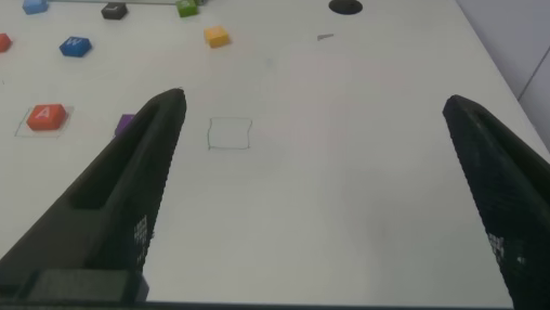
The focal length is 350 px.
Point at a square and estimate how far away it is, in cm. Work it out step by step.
Pixel: (228, 129)
Endpoints: (208, 133), (248, 133)
Apparent size = 248 − 208 = 40 px
Actual size ≈ 4.7 cm
Distance = focal length × actual size ÷ apparent size = 350 × 4.7 ÷ 40 = 41.1 cm
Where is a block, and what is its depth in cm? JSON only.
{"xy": [48, 115], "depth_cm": 41.0}
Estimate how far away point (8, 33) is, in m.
0.562
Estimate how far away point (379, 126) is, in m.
0.417
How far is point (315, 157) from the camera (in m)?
0.386
